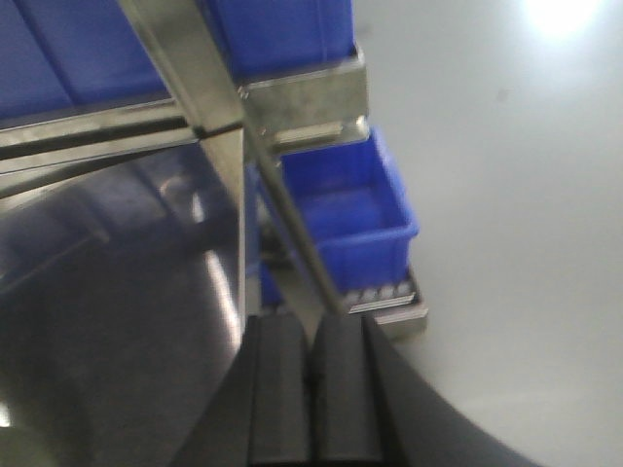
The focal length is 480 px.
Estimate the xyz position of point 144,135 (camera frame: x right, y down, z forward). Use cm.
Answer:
(-18.4, -9.1, 53.7)

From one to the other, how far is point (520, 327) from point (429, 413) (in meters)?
1.117

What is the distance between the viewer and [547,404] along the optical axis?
0.967 meters

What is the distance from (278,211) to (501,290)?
765 mm

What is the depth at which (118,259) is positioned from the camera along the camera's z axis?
419 millimetres

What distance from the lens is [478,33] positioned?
194.6 centimetres

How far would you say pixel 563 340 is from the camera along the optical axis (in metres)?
1.034

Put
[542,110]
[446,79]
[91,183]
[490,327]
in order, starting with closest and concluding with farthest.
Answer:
1. [91,183]
2. [490,327]
3. [542,110]
4. [446,79]

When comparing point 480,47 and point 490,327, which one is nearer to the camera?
point 490,327

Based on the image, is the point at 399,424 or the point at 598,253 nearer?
the point at 399,424

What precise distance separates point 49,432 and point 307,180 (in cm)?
97.3

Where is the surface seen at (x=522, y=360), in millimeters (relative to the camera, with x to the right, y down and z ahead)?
(453, 306, 1037)

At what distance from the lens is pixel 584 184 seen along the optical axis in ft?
4.211

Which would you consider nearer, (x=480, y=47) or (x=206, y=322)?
(x=206, y=322)

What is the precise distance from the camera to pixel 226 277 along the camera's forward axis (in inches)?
14.44

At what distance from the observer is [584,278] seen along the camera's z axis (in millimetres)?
1107

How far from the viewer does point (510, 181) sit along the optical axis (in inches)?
53.75

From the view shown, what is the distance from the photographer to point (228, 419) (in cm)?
8.3

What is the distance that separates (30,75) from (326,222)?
80.1cm

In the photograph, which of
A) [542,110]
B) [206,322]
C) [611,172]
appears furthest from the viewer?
[542,110]

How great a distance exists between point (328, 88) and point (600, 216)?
0.972 metres

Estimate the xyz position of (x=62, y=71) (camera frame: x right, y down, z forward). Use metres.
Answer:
(-0.266, -0.157, 0.522)

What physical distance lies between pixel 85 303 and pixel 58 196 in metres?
0.183
